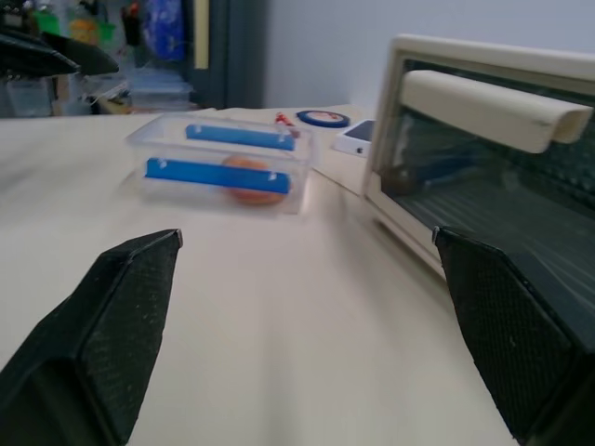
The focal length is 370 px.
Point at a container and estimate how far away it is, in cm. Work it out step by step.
Position in the image: (221, 167)
Edges: (135, 153), (307, 173)
Apparent size = √((307 − 135)² + (173 − 153)²) = 173 px
True size ≈ 17.6 cm
Distance = focal length × true size ÷ apparent size = 370 × 17.6 ÷ 173 = 37.6 cm
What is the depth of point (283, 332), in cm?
25.2
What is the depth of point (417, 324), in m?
0.27
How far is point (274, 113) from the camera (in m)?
0.81
